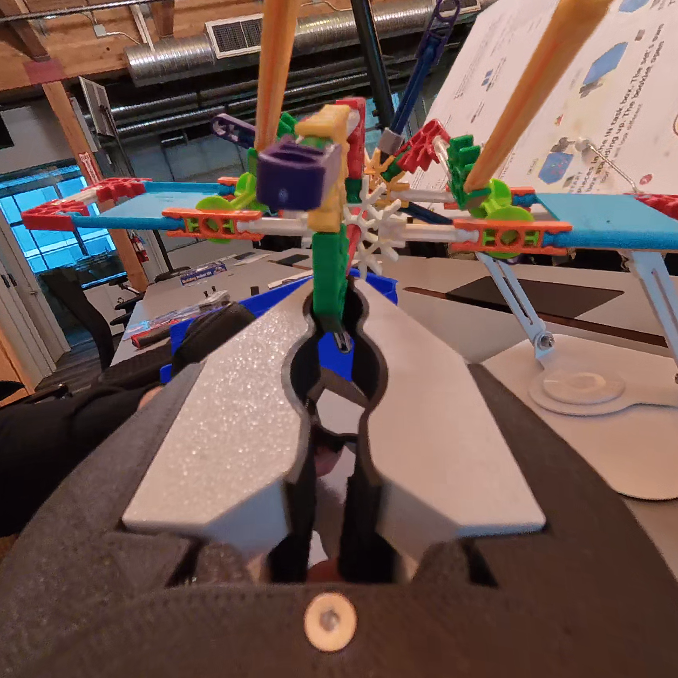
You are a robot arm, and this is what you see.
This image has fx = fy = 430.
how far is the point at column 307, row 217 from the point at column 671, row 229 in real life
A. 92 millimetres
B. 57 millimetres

A. 92 millimetres

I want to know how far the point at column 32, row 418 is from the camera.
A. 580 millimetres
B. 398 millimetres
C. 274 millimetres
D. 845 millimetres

B. 398 millimetres

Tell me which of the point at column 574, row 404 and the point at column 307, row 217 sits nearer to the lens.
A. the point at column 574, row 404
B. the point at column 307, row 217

B. the point at column 307, row 217

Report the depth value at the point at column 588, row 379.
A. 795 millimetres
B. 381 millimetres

B. 381 millimetres

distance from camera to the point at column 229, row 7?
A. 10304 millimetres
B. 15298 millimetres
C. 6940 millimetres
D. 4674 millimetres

D. 4674 millimetres

